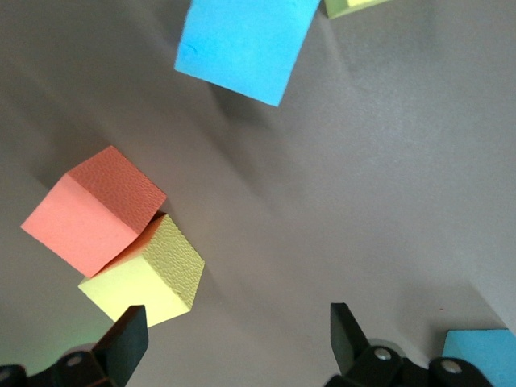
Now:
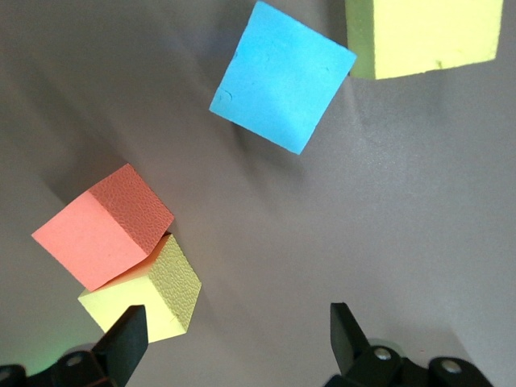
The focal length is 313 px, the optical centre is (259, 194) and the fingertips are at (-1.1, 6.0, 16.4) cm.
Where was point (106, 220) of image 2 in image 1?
[91, 202]
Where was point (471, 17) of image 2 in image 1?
out of view
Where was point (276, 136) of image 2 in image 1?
[249, 88]
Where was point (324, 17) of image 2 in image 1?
out of view
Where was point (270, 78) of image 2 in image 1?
[234, 23]
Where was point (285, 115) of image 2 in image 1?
[255, 64]
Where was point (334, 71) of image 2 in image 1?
[302, 5]
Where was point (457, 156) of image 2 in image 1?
[458, 93]
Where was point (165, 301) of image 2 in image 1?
[164, 281]
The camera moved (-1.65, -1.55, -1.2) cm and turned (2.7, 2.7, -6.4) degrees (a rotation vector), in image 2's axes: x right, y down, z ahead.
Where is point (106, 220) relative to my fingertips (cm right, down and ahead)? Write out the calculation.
In image 1: (91, 202)
Lens distortion: small
Without the rotation = (91, 202) rotated by (-2.7, -2.7, 6.4) degrees = (71, 197)
Disparity in x = 71 − 106 = -35 px
Pixels from centre = 71 − 259 = -188 px
Depth = (focal length × move right − pixels from centre × move ahead) ÷ disparity = (313 × (-1.65) − (-188) × (-1.2)) ÷ (-35) = (-516.45 − 225.6) ÷ (-35) = -742.05 ÷ (-35) = 21.2 cm
Right of the camera ≈ -10.5 cm
Down from the camera ≈ 1.7 cm
From the fingertips = (right, down, depth) − fingertips = (-10.5, 1.7, 21.2) − (-1.1, 6.0, 16.4) = (-9.4, -4.3, 4.8) cm
Between the fingers? no
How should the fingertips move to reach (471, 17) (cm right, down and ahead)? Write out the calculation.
In image 1: out of view, so can't triangulate
Depth by eye ≈ 14.8 cm
Right of the camera ≈ 10.1 cm
Down from the camera ≈ -8.5 cm
From the fingertips = (right, down, depth) − fingertips = (10.1, -8.5, 14.8) − (-1.1, 6.0, 16.4) = (11.2, -14.5, -1.6) cm
Between the fingers? no
